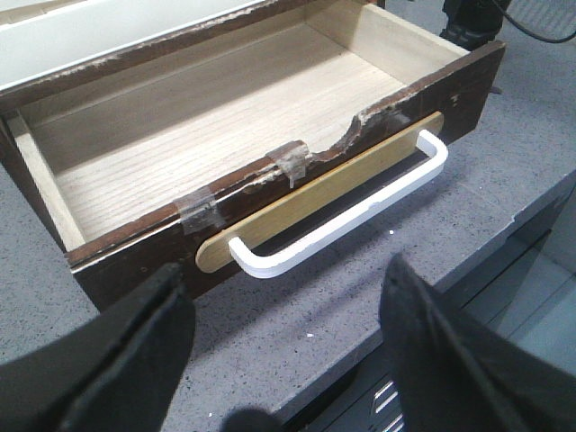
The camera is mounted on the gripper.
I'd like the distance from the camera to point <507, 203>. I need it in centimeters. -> About 45 cm.
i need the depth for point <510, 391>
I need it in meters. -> About 0.07 m.
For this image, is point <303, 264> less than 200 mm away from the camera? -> No.
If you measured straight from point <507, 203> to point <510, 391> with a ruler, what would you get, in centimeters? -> About 43 cm.
